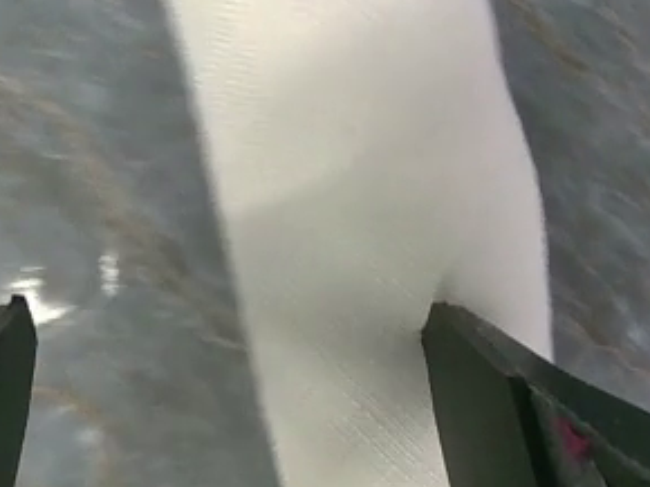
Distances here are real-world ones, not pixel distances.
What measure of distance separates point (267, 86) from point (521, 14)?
0.06m

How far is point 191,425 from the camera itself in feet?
0.66

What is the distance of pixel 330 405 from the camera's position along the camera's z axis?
0.559ft

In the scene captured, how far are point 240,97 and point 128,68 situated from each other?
2.9 cm

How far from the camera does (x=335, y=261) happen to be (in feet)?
0.54

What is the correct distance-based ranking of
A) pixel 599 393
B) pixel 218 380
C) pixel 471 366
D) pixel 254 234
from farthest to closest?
pixel 218 380 → pixel 254 234 → pixel 471 366 → pixel 599 393

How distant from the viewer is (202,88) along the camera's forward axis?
16.7 centimetres

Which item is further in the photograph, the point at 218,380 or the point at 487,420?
the point at 218,380

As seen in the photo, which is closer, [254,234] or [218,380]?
[254,234]

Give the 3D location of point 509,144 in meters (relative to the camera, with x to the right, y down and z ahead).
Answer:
(0.034, -0.019, 0.167)

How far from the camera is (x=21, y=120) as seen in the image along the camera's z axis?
17.5cm

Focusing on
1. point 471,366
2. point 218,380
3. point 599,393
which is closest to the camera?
point 599,393

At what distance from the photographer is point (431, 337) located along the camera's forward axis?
0.15 meters

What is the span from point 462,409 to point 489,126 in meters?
0.06

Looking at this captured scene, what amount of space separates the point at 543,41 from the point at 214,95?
71 millimetres

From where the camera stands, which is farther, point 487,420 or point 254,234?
point 254,234

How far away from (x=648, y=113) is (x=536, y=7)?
3.4cm

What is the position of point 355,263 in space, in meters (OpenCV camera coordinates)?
(0.005, 0.004, 0.164)

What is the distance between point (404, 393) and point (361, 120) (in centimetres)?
5.1

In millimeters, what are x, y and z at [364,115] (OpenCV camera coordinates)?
(7, -23, 158)

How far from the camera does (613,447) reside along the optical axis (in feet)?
0.29

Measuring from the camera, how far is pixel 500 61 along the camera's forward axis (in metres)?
0.18

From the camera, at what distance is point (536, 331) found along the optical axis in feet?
0.57
